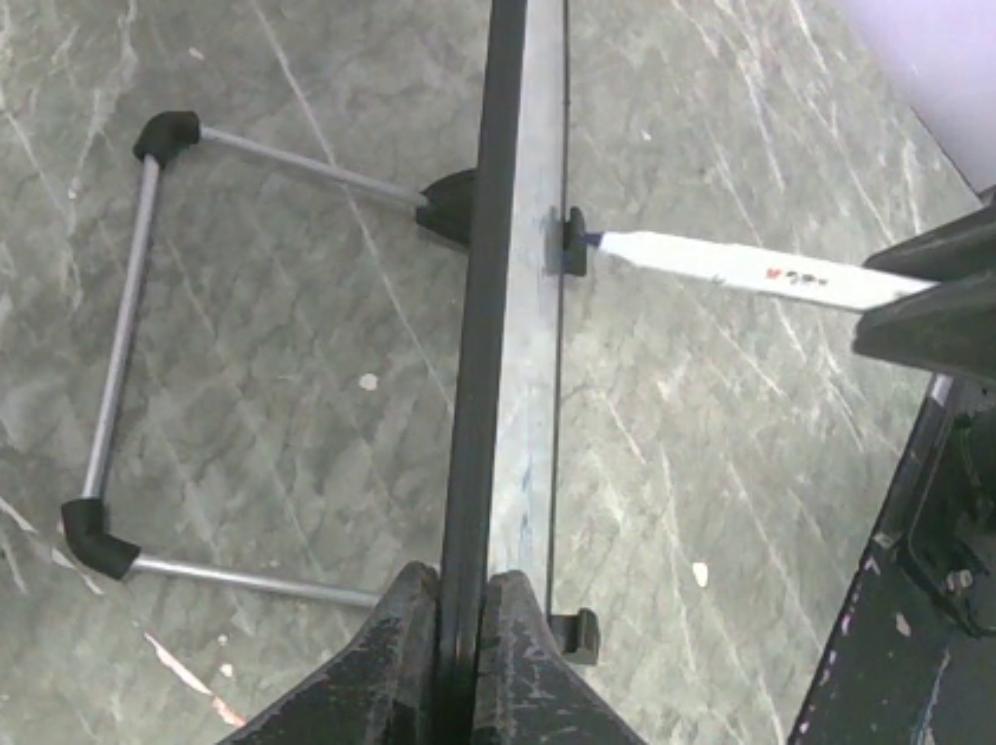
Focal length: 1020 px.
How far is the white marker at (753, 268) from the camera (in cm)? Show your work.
Actual size ~ 7.2 cm
Opposite edges: (592, 236), (899, 298)
Apparent size = sqrt((899 - 592)**2 + (298 - 236)**2) = 313 px
Distance from the camera = focal length * actual size / apparent size = 1020 * 7.2 / 313 = 23.5 cm
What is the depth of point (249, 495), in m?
0.316
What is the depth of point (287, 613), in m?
0.310
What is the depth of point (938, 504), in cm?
52.4
